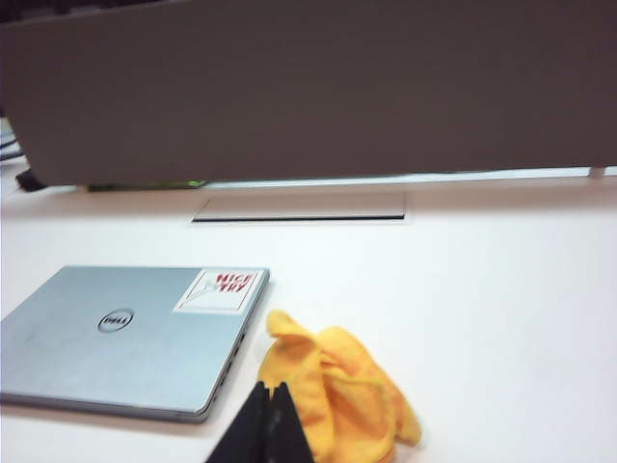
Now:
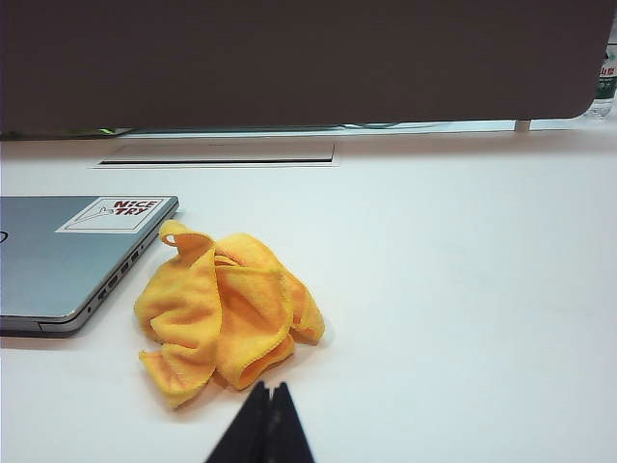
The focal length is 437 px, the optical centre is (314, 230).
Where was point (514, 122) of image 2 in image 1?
[588, 169]
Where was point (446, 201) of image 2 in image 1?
[523, 272]
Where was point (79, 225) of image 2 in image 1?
[191, 303]
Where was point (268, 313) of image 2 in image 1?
[372, 422]
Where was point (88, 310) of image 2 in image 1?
[214, 399]
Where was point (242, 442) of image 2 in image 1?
on the gripper
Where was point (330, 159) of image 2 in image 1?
[402, 216]
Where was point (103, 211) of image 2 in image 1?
[209, 287]
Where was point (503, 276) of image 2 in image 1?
[585, 371]
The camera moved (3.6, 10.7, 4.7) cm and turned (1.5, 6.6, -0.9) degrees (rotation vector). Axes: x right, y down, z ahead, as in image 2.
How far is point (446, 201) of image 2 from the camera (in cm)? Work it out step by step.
In image 1: (523, 272)
Lens distortion: small
Corrected for the turn = (523, 272) rotated by (-1.5, -6.6, 0.9) degrees = (464, 284)
Shift in y = 284 − 201 = 83 px
Pixels from centre = 284 − 230 = 54 px
Depth = (focal length × move down − pixels from centre × move ahead) / shift = (437 × 10.7 − 54 × 4.7) / 83 = (4675.9 − 253.8) / 83 = 4422.1 / 83 = 53.3 cm
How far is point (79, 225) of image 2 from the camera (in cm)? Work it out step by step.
In image 1: (191, 303)
Lens distortion: small
Corrected for the turn = (191, 303) rotated by (-1.5, -6.6, 0.9) degrees = (133, 316)
Shift in y = 316 − 225 = 91 px
Pixels from centre = 316 − 230 = 86 px
Depth = (focal length × move down − pixels from centre × move ahead) / shift = (437 × 10.7 − 86 × 4.7) / 91 = (4675.9 − 404.2) / 91 = 4271.7 / 91 = 46.9 cm
